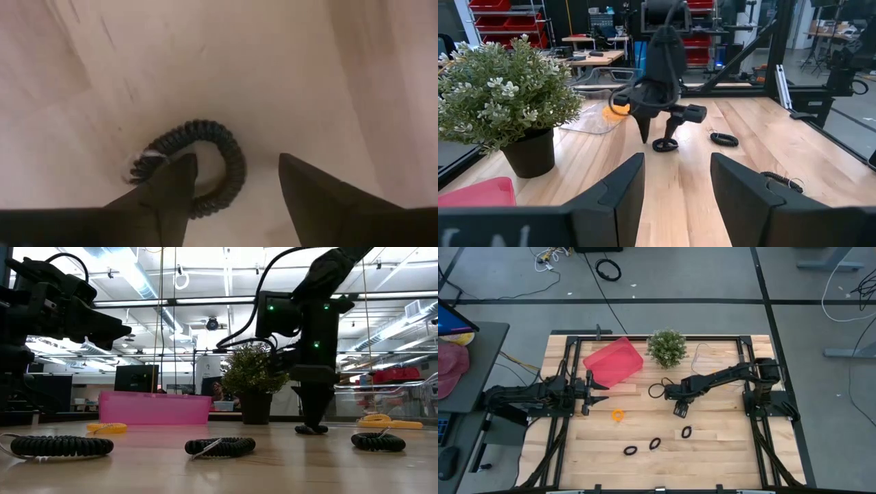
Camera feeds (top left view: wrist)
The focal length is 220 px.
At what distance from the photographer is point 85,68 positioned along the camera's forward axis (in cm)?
8.6

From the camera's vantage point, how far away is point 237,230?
0.363 feet

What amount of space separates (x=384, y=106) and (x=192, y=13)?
9.4cm

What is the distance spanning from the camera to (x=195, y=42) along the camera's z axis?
8.8 centimetres

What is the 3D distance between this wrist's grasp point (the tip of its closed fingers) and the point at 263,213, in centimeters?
2.8

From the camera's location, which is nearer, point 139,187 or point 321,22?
point 139,187

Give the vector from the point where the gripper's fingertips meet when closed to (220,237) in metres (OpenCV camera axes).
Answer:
(-0.009, 0.038, 0.001)

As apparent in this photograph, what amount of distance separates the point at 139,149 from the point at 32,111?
44 mm

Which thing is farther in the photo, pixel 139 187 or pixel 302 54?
pixel 302 54

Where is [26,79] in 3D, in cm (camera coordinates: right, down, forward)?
(-7.4, -1.8, 8.5)

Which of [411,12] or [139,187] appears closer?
[139,187]

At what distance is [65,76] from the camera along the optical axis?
0.283 feet

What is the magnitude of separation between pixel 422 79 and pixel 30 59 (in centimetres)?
16.5

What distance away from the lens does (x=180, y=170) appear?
0.083 meters

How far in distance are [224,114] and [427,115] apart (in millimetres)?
97

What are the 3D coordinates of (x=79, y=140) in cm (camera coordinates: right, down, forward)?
(-5.8, 0.6, 9.3)

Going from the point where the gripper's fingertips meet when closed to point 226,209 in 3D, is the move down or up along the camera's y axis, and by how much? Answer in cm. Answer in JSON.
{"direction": "down", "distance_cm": 2.2}

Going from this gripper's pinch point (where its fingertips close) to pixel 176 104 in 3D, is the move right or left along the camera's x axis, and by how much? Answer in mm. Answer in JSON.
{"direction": "left", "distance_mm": 28}

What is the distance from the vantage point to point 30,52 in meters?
0.083

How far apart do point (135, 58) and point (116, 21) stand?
1.4 cm

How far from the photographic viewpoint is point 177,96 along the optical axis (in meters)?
0.092

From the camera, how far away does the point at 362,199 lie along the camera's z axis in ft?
0.206

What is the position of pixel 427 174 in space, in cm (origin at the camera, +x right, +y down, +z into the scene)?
(10.7, 2.5, 11.2)

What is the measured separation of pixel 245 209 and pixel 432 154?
97mm

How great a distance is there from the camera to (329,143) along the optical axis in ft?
0.339
